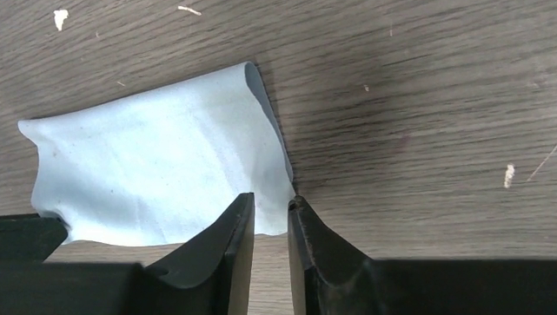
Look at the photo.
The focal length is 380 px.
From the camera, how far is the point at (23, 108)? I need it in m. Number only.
0.191
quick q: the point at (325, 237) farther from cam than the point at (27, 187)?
No
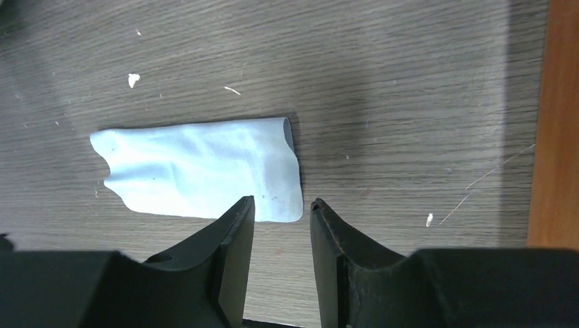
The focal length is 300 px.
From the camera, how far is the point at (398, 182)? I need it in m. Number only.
0.151
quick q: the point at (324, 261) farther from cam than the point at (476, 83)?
No
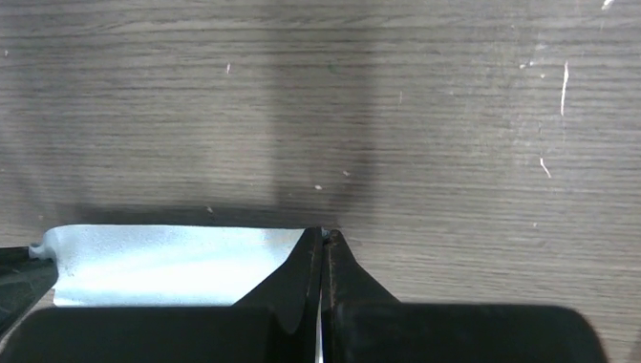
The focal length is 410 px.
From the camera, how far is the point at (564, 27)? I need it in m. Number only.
0.118
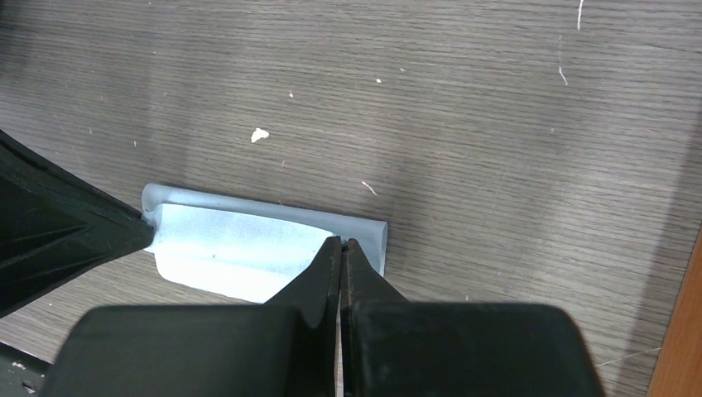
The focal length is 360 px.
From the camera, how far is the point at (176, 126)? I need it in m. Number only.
0.202
